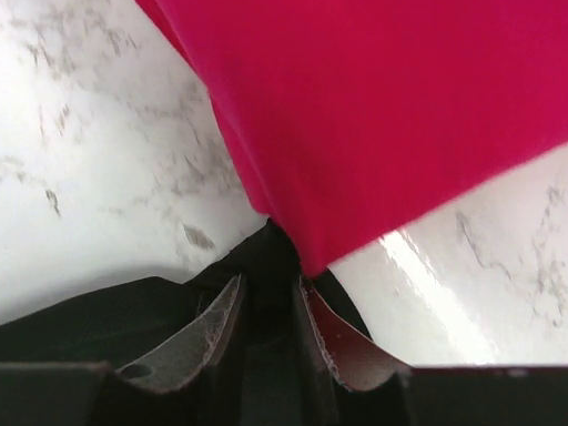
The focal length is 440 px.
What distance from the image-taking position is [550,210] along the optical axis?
148 millimetres

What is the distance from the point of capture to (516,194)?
0.485ft

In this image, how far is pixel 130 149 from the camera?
15.2cm

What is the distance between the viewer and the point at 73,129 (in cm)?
15.3

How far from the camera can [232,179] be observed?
152mm

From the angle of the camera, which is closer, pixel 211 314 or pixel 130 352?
pixel 211 314

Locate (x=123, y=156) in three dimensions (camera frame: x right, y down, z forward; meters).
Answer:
(-0.057, -0.020, 0.153)

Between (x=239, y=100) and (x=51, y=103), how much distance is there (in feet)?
0.23

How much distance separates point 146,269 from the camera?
156 millimetres

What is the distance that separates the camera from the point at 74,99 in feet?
0.50

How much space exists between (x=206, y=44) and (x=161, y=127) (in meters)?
0.03

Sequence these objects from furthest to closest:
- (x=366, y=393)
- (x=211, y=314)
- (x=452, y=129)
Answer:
(x=452, y=129) → (x=211, y=314) → (x=366, y=393)

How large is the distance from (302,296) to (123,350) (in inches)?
2.86

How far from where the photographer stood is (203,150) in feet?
0.50

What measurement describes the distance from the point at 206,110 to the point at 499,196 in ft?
0.34

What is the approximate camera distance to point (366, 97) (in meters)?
0.14

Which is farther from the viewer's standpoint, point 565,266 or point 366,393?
point 565,266

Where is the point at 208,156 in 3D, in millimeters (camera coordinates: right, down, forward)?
(-26, -19, 151)

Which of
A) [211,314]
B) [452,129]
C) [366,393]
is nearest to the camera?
[366,393]

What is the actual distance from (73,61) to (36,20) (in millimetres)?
19

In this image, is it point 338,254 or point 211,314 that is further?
point 338,254

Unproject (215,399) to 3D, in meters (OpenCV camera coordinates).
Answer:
(-0.014, 0.038, 0.087)

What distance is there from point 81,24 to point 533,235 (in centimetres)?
17.1
